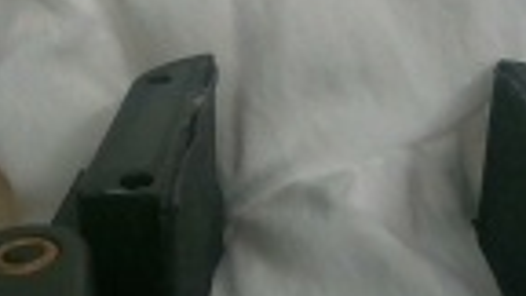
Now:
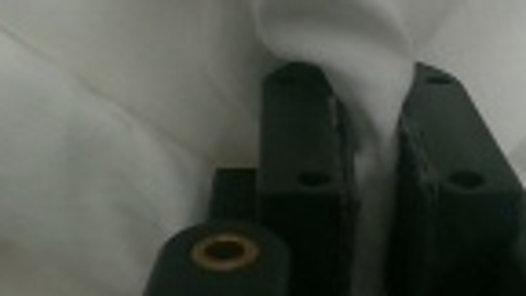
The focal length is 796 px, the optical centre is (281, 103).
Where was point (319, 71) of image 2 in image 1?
moved
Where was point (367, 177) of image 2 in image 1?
moved
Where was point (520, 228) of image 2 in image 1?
on the gripper
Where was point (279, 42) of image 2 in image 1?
moved
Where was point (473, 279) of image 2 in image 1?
on the gripper
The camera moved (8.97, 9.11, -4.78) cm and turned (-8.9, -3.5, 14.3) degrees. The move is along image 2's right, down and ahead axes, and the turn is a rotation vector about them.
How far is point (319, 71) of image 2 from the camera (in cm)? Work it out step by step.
In image 1: it moved, so can't triangulate
Depth ~ 11.0 cm
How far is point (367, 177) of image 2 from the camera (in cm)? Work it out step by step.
In image 1: it moved, so can't triangulate
Depth ~ 9.6 cm
